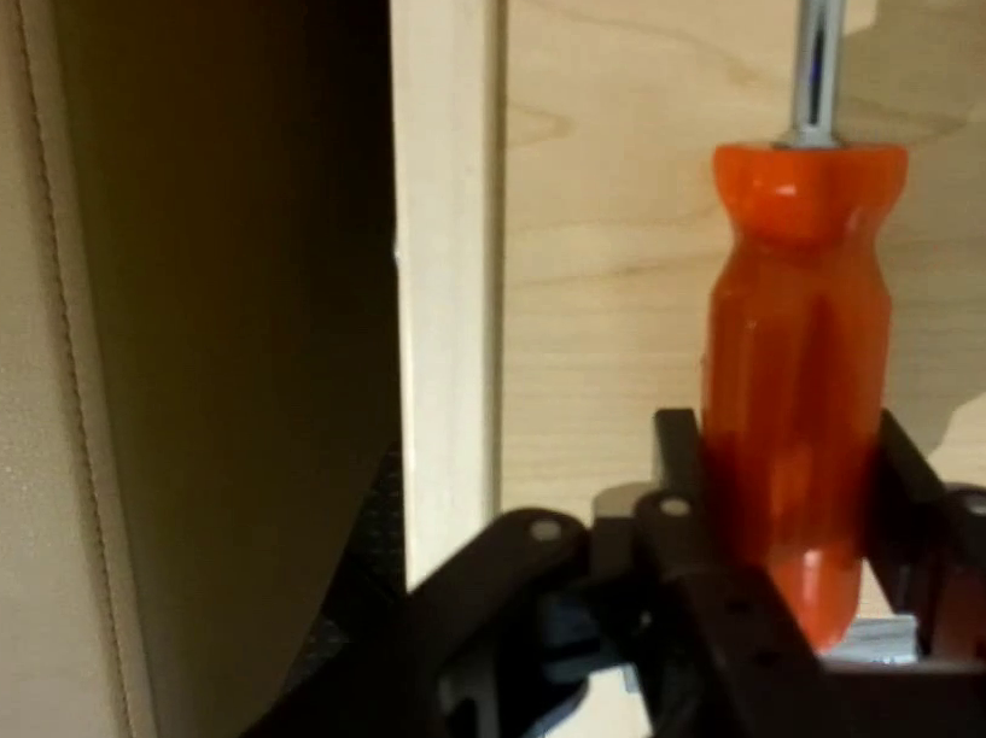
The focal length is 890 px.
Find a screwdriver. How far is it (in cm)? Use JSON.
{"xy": [800, 304], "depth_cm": 13.5}
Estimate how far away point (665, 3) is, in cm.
15.3
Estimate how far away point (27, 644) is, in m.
0.240
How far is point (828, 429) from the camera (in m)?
0.140
